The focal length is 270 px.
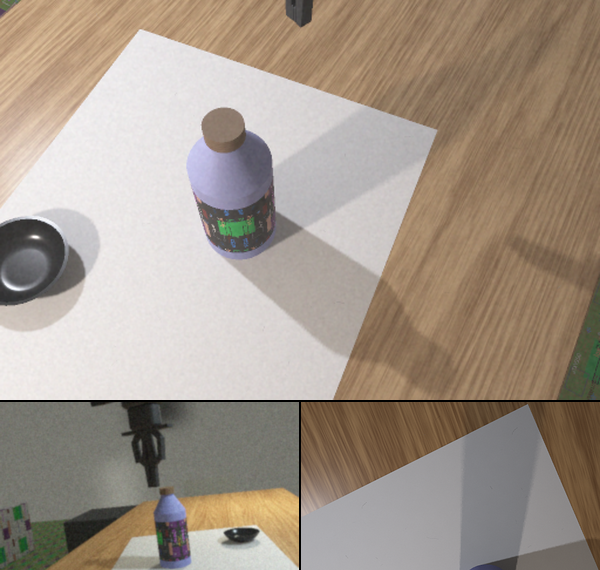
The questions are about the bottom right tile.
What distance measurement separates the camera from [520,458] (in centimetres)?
30.1

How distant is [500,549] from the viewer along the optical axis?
0.321 metres

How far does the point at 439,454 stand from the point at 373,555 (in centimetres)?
14.6

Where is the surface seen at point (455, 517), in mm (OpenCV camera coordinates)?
(6, 37, 313)

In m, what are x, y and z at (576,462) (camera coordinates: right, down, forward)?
(0.144, -0.027, 0.302)

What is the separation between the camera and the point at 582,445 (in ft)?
0.978

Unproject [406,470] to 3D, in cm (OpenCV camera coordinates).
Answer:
(-5.1, -1.7, 30.3)

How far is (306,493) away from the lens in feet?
1.011

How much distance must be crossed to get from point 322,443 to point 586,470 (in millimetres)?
301

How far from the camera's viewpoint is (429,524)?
12.40 inches

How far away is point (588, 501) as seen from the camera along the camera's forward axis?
0.310 m

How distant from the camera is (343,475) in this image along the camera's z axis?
0.304 meters

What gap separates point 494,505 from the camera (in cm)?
31.1

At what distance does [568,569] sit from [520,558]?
6.2 cm

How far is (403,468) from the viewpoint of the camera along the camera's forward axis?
0.303 metres

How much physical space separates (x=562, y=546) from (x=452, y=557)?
0.134 m
